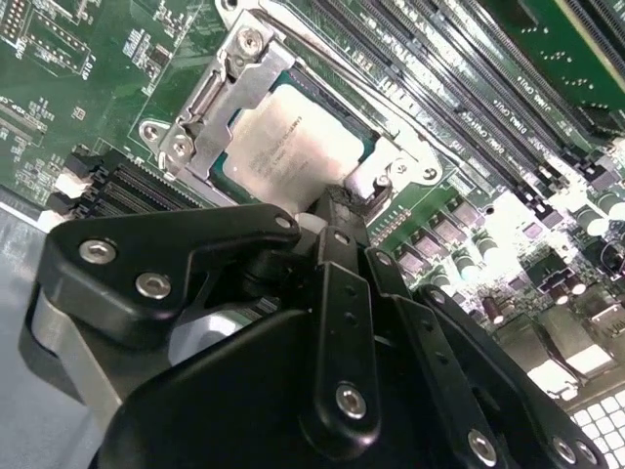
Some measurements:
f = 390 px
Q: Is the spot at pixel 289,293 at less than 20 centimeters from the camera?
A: yes
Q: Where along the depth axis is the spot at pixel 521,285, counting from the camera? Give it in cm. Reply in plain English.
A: Looking through the camera, the spot at pixel 521,285 is about 18.0 centimeters away.
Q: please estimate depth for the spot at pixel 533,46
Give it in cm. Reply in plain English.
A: From where the picture was taken, the spot at pixel 533,46 is about 11.6 centimeters away.
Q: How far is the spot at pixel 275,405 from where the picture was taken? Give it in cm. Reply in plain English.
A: The photo places the spot at pixel 275,405 at a depth of 6.4 centimeters.
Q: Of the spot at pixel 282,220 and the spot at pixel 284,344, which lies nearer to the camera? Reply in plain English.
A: For the spot at pixel 282,220 versus the spot at pixel 284,344, closer to the camera is the spot at pixel 284,344.
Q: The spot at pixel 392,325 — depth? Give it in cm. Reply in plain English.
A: The spot at pixel 392,325 appears at a camera distance of 9.5 centimeters.
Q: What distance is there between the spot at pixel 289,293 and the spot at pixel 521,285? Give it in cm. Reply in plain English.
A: The straight-line distance between the spot at pixel 289,293 and the spot at pixel 521,285 is 12.6 centimeters.
